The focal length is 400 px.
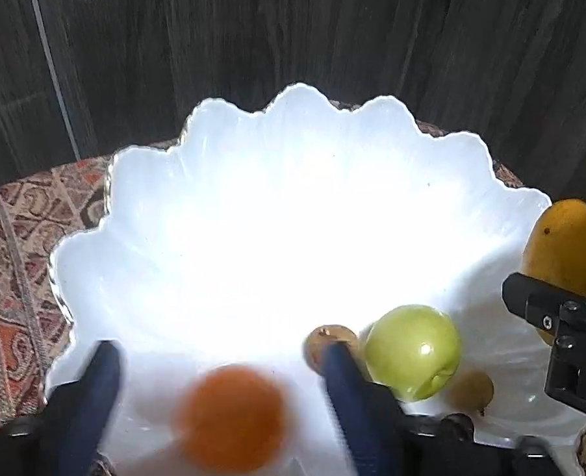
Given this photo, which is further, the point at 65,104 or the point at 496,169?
the point at 496,169

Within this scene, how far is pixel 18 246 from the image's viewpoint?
0.220 meters

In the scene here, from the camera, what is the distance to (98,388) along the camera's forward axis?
0.084m

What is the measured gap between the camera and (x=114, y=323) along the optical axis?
16.2cm

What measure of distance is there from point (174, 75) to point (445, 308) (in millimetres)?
308

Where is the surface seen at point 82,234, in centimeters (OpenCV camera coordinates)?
(-9.3, -0.2, 16.1)

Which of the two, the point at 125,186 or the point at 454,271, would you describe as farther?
the point at 454,271

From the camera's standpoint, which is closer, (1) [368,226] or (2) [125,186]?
(2) [125,186]

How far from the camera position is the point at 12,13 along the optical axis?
0.216 m

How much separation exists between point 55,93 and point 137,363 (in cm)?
26.6

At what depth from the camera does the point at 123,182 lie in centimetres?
18.5

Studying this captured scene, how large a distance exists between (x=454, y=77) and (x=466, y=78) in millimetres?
20

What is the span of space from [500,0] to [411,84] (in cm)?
19.9

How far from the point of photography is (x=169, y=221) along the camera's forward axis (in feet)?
0.673

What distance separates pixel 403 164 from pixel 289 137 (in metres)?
0.079

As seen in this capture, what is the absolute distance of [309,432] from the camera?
180mm

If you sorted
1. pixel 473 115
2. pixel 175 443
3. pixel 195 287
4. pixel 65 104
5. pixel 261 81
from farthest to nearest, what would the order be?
pixel 473 115 > pixel 261 81 > pixel 65 104 > pixel 195 287 > pixel 175 443

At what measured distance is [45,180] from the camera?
25.5cm

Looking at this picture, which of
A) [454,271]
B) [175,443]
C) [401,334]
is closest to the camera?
[175,443]

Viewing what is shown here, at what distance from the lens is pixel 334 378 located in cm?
10.3

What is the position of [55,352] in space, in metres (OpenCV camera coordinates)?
(-0.128, 0.063, 0.185)

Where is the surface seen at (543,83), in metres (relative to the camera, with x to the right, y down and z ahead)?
(0.277, -0.162, 0.346)

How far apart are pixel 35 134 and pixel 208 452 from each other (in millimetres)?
318
